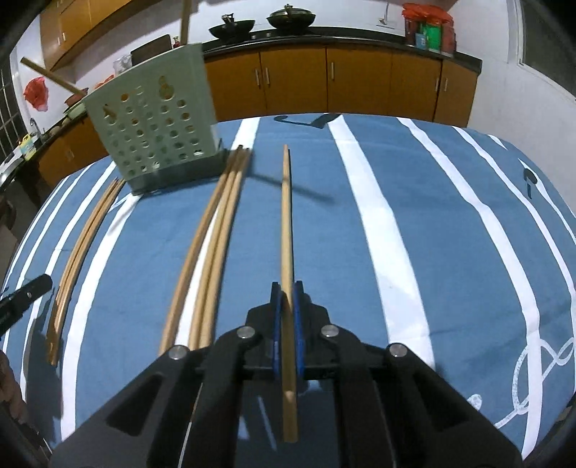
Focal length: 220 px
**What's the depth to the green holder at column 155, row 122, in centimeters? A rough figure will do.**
16 centimeters

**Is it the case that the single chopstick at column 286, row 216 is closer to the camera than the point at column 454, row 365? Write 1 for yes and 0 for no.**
0

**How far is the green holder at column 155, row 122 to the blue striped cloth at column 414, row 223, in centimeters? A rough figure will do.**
25 centimeters

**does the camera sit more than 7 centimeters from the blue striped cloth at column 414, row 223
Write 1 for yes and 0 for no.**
1

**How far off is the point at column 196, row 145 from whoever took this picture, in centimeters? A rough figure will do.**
20 centimeters

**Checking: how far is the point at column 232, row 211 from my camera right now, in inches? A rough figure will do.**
7 inches

